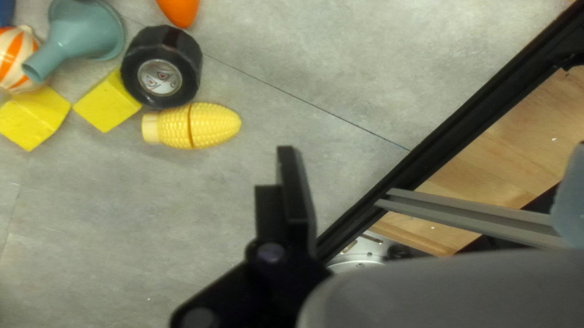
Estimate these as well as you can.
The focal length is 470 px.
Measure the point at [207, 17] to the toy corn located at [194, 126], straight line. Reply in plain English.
Measured in 3D, the distance from the point at [207, 17] to the toy corn located at [194, 126] is 8.3 centimeters.
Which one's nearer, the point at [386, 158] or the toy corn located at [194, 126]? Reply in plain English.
Looking at the point at [386, 158] and the toy corn located at [194, 126], what sits nearer the lens is the toy corn located at [194, 126].
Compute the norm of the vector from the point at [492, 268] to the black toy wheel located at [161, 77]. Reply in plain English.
Between the point at [492, 268] and the black toy wheel located at [161, 77], the distance is 29.3 centimeters.
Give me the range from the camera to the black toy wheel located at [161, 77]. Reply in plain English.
From where the picture was taken, the black toy wheel located at [161, 77] is about 33.4 centimeters away.
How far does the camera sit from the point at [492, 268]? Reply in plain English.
The estimated depth of the point at [492, 268] from the camera is 8.2 centimeters.
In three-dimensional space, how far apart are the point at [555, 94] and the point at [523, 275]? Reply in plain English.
The point at [523, 275] lies at a distance from the point at [555, 94] of about 35.5 centimeters.
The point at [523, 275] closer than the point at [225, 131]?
Yes.
